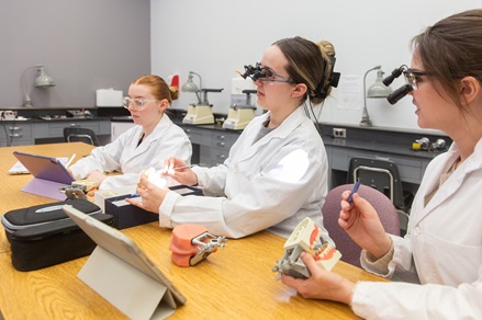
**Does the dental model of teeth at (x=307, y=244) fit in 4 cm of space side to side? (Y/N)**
N

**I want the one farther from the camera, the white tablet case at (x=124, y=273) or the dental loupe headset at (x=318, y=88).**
The dental loupe headset

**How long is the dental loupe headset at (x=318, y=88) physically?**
Approximately 23.1 cm

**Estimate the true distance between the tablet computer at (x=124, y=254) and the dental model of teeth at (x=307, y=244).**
Approximately 26.7 cm

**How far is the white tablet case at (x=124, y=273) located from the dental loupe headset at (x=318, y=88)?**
Approximately 63.9 cm

